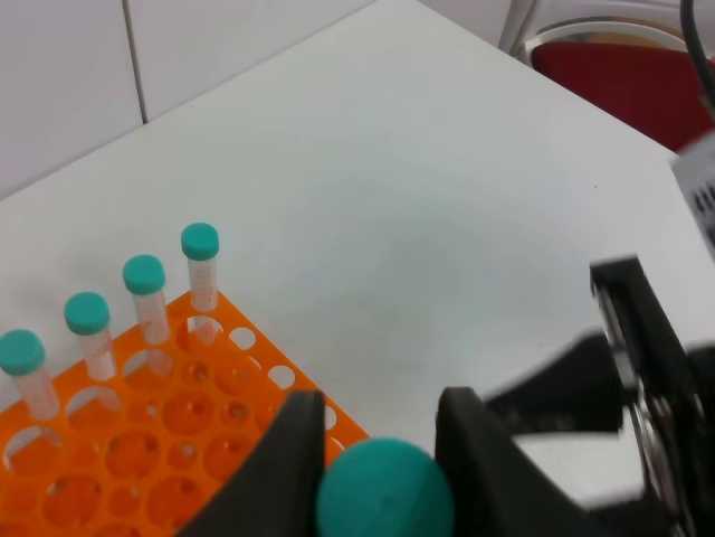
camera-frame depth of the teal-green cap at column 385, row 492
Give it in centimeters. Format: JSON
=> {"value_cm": 10.1}
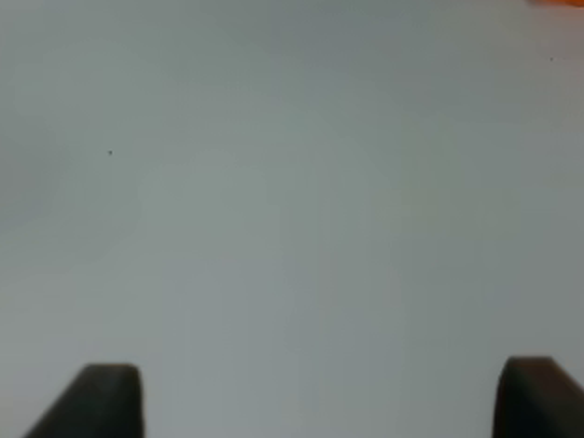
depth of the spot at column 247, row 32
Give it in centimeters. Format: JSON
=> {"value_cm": 46.8}
